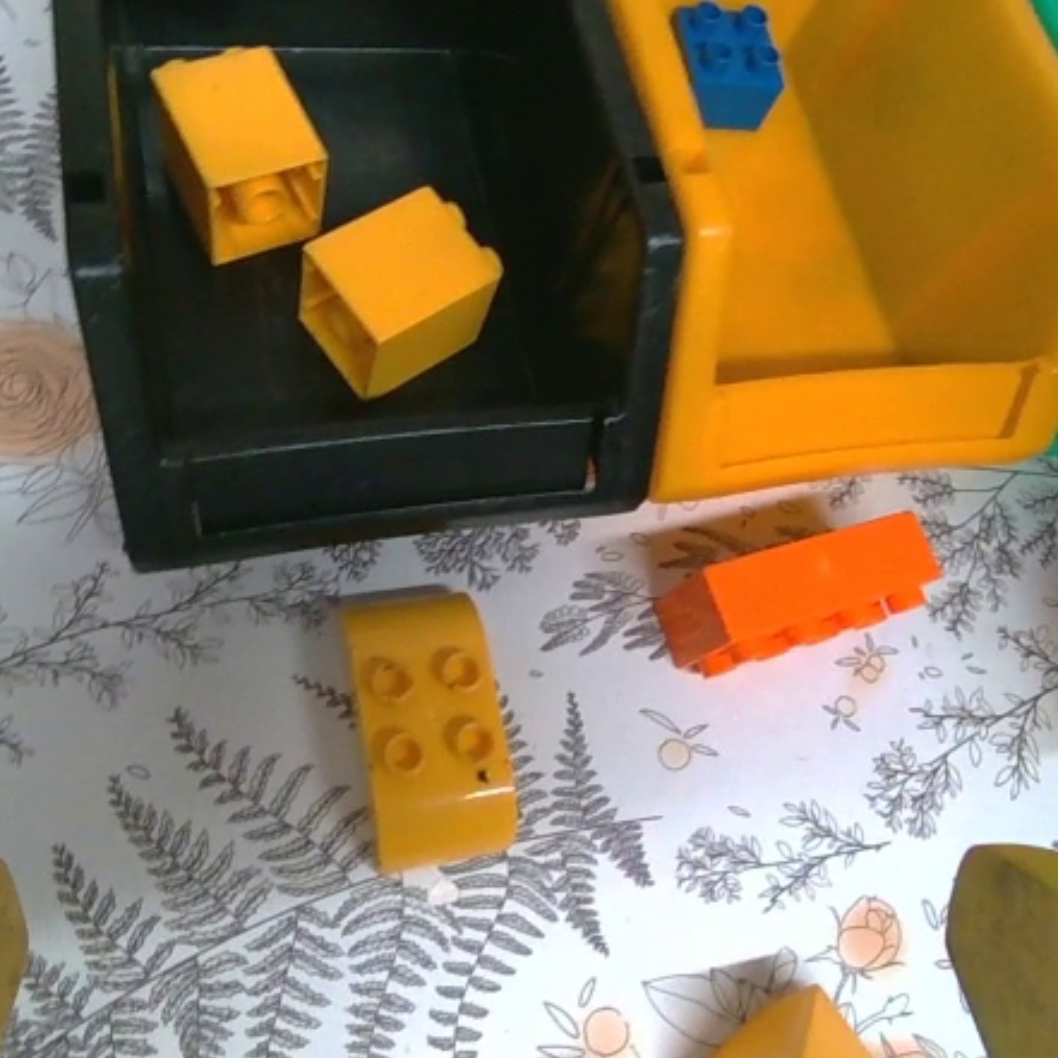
Where should a text box go to avoid covering the yellow bin near (908, 250), left or right?
left
To drag the yellow bin near (908, 250) away from the centre of the photo, which way should it be pulled, left or right?
right
